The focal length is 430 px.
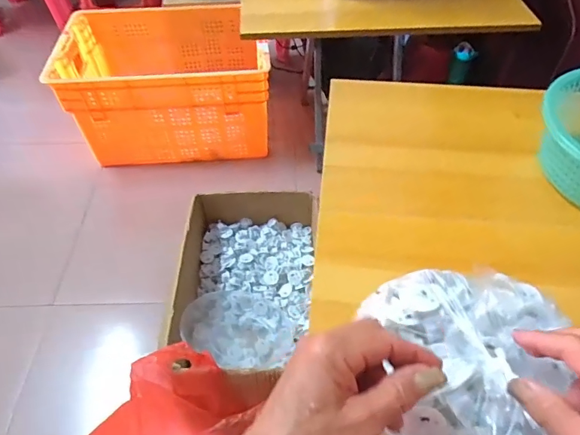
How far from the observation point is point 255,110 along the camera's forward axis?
1.21 metres

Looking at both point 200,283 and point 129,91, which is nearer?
point 200,283

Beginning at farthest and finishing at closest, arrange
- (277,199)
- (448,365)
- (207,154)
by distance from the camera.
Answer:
(207,154), (277,199), (448,365)

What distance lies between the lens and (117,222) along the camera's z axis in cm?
123.0

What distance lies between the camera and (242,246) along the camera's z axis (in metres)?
1.06

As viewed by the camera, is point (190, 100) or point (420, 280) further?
point (190, 100)

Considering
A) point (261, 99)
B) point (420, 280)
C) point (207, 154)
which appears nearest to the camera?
point (420, 280)

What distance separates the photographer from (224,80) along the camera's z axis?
1.14 meters

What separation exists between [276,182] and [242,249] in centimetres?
36.1

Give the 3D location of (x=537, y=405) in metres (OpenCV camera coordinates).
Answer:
(0.159, 0.121, 0.274)

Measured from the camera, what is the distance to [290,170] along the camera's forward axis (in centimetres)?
138.9

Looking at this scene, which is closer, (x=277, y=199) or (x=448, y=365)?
(x=448, y=365)

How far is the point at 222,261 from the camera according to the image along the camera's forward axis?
1041mm

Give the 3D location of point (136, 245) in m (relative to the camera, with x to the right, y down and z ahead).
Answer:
(-0.449, 0.082, 1.239)

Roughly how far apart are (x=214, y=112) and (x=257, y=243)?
401 mm

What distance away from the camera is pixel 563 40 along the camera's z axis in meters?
0.92

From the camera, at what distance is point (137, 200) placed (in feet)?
4.13

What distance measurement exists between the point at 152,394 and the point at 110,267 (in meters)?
0.60

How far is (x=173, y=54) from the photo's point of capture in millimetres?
1462

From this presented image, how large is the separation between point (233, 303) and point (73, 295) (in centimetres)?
44.3

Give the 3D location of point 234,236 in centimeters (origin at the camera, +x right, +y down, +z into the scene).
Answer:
(-14.2, 4.8, 107.2)

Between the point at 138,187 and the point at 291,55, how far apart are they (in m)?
0.79

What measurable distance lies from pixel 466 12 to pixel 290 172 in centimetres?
65.1
